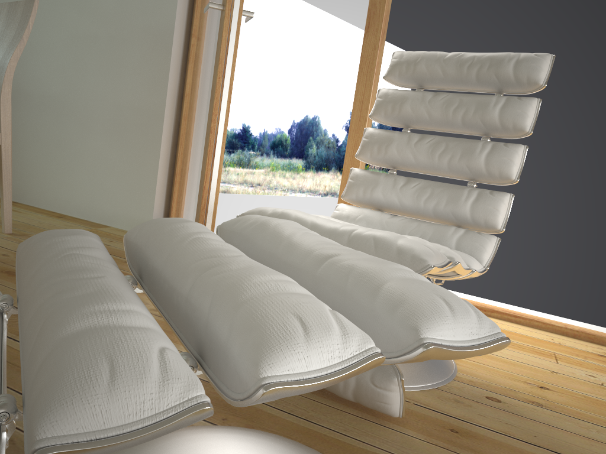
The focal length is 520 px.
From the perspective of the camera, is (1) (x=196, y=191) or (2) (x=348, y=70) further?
(2) (x=348, y=70)

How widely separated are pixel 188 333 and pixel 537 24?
197 centimetres

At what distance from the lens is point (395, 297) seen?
55cm

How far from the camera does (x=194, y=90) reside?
2.43 metres

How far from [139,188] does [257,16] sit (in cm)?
1824

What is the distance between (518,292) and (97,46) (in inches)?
94.0

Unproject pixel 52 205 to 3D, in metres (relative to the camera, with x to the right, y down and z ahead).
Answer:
(-1.43, -0.03, 2.98)

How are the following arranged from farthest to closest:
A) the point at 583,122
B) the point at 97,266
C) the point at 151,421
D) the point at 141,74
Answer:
the point at 141,74 > the point at 583,122 > the point at 97,266 > the point at 151,421

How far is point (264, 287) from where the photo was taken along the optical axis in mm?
519

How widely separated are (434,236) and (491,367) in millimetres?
426

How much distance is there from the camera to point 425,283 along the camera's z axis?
0.58 metres

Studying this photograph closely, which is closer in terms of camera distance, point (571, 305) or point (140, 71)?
point (571, 305)

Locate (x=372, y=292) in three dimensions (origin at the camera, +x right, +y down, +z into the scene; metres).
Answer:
(0.08, 0.09, 0.58)

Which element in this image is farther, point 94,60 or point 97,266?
point 94,60

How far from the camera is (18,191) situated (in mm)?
3097

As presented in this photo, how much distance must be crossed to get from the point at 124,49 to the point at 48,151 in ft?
2.52

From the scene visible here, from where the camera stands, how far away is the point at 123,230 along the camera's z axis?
2.75 m

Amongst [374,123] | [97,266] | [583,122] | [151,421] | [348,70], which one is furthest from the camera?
[348,70]

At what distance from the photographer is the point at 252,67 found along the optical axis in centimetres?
1979

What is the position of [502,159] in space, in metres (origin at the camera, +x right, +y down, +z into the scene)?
(0.60, -0.15, 1.58)

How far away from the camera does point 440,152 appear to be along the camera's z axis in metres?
1.69

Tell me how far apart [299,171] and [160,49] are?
20400 millimetres

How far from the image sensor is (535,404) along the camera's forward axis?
1.35 m
